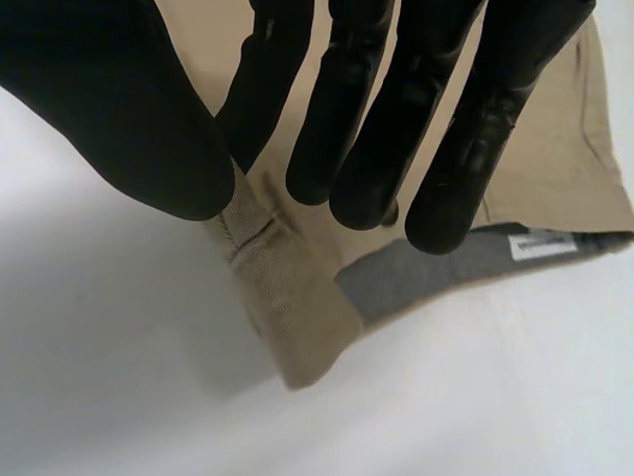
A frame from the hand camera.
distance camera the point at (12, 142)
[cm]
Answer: Roughly 22.9 cm from the viewpoint.
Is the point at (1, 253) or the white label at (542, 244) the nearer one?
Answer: Closer: the point at (1, 253)
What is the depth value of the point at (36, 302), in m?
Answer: Its depth is about 0.229 m.
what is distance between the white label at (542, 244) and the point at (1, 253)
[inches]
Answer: Looks like 13.8 in.
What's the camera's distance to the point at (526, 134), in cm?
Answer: I'd estimate 38.1 cm.
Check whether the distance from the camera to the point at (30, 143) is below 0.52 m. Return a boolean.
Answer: True
